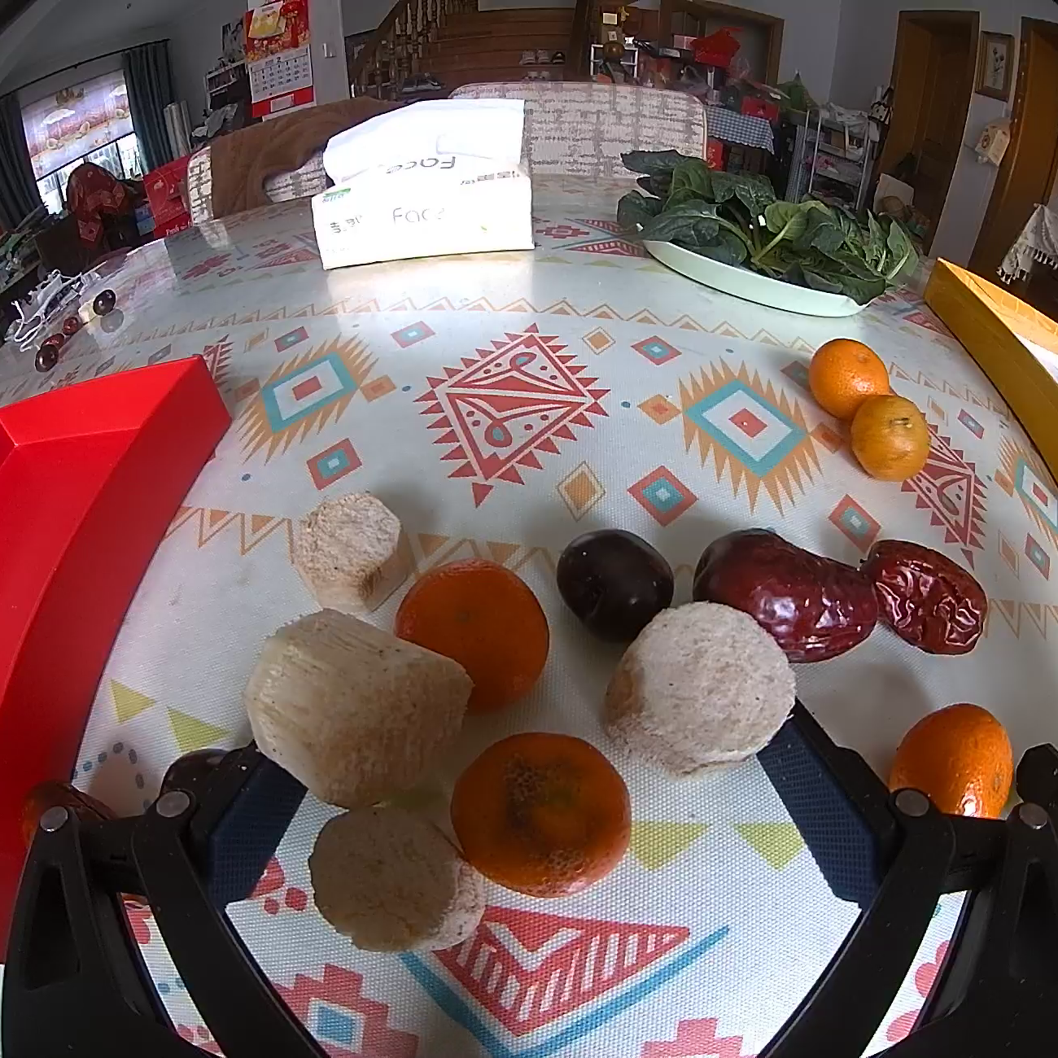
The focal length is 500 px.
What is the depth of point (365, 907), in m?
0.064
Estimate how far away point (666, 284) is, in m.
0.251
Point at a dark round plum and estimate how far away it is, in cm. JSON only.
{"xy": [614, 581], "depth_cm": 11.1}
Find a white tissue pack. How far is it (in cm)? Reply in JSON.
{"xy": [422, 212], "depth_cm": 24.6}
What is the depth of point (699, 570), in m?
0.116
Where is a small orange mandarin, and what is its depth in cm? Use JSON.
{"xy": [540, 814], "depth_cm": 7.8}
